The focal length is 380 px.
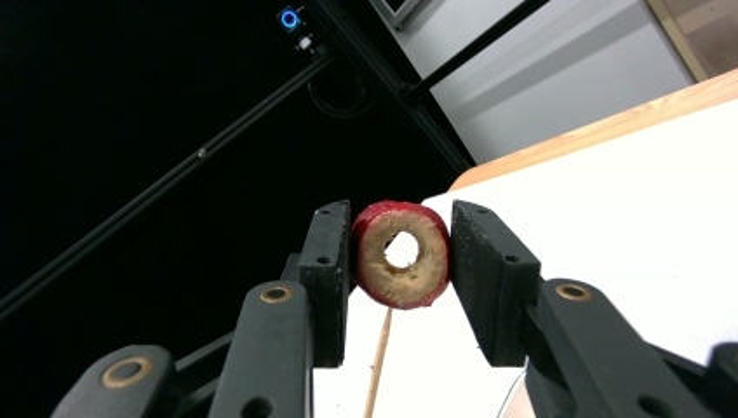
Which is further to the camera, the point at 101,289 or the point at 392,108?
the point at 392,108

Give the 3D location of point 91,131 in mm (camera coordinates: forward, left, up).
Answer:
(1088, 803, 223)

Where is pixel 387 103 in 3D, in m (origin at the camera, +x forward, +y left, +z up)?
(1.505, -0.075, 0.417)

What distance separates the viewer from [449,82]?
173.6 centimetres

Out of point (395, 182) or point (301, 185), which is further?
point (395, 182)

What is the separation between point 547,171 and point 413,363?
0.242 m

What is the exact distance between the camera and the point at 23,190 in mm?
994

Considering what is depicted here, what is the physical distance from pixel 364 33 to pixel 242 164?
69.6 centimetres

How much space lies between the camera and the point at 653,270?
0.216 metres

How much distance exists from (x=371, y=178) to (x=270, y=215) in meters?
0.452

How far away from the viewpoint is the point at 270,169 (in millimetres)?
1358

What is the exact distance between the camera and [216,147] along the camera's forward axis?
4.086 feet

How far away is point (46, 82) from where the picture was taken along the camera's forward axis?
1.050 m

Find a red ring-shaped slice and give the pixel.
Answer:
(416, 281)

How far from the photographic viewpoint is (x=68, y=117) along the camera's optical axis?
1064 millimetres

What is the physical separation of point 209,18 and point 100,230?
801 mm

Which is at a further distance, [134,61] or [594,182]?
[134,61]

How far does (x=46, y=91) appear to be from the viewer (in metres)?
1.047
